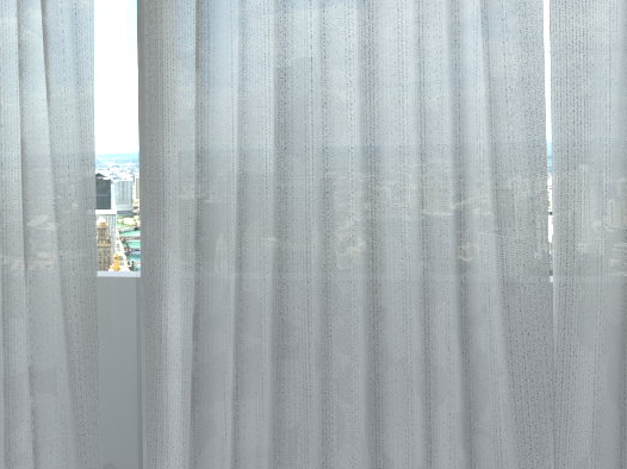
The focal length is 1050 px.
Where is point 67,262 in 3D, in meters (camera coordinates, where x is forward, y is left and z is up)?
(3.08, 0.72, -0.08)

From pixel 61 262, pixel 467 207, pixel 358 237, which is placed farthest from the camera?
pixel 61 262

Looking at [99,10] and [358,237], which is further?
[99,10]

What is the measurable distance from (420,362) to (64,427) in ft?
3.69

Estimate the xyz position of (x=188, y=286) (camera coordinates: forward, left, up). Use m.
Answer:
(2.96, 0.35, -0.14)

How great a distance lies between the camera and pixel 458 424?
106 inches

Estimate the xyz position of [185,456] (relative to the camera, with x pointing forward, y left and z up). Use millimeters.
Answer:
(2970, 357, -619)

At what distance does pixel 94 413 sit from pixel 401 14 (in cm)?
144

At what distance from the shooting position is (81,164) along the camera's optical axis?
3055mm

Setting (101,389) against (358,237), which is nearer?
(358,237)

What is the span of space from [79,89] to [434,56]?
1.05 metres

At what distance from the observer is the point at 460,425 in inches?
105

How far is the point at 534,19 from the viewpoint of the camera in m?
2.58

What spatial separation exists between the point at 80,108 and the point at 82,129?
0.19 feet

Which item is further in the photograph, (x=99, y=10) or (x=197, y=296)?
(x=99, y=10)

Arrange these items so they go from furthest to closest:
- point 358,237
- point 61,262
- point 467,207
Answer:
point 61,262 → point 358,237 → point 467,207

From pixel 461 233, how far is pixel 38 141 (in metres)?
1.31

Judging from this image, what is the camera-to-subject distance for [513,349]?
2624 mm

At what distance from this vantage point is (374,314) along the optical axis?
270 cm

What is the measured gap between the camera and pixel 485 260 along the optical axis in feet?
8.78

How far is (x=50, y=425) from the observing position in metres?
3.13

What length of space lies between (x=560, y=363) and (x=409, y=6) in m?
0.99

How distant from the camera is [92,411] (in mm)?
3082
